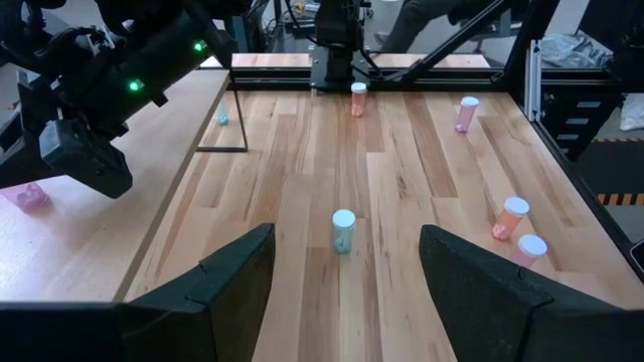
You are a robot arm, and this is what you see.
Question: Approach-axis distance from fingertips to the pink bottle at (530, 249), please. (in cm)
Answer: 20.4cm

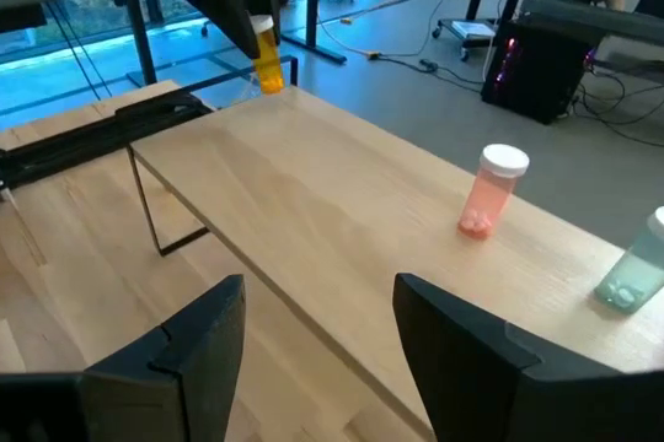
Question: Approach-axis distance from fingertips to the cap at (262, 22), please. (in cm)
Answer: 29.5cm

